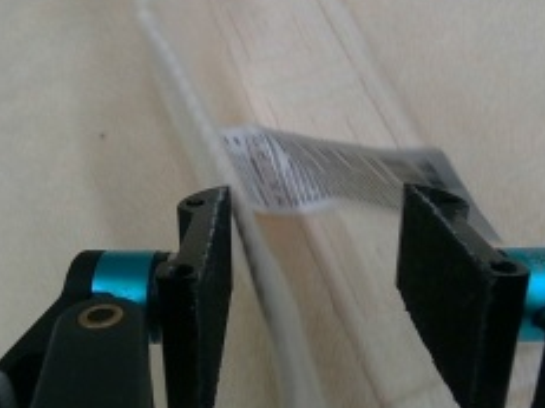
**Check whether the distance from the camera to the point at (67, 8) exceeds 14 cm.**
Yep.

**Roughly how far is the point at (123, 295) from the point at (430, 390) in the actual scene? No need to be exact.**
9 cm.

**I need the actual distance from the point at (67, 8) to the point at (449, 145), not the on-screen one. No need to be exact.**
16 cm.

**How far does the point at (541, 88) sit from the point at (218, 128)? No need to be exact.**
10 cm.

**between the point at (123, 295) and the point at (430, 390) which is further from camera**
The point at (430, 390).

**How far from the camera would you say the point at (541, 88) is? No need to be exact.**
16 cm.

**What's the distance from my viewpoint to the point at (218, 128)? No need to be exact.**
17 cm.

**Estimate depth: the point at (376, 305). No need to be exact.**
14 cm.

